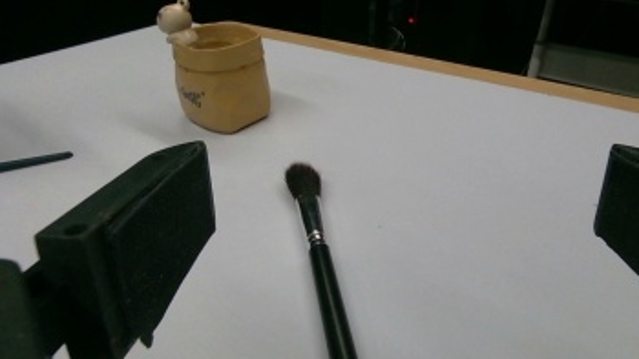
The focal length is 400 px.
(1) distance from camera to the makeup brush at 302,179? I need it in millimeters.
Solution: 261 mm.
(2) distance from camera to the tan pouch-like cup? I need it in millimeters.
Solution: 320 mm.
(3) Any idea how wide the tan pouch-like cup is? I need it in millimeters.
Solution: 74 mm.
